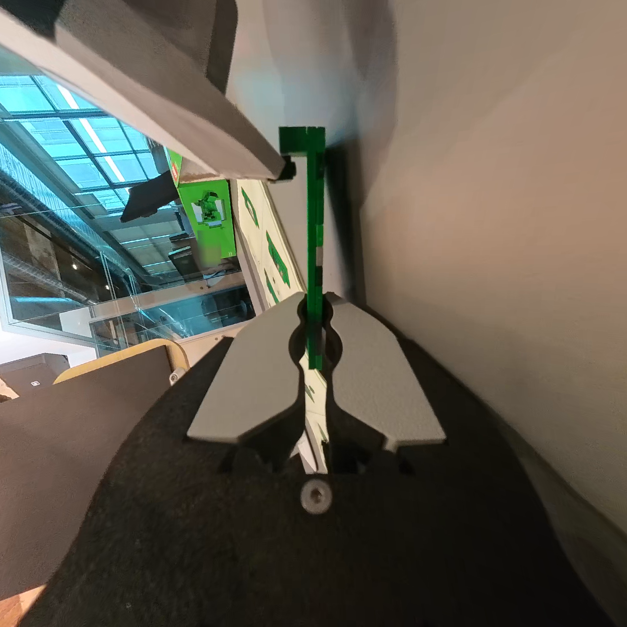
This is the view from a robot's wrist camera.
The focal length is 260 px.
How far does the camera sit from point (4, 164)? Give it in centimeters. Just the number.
314.9
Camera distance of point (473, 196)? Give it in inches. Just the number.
2.4
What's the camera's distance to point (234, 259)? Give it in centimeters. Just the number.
360.6
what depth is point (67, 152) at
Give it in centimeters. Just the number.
407.7
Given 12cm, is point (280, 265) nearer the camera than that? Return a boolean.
False
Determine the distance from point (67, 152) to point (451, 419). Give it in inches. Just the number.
240.3
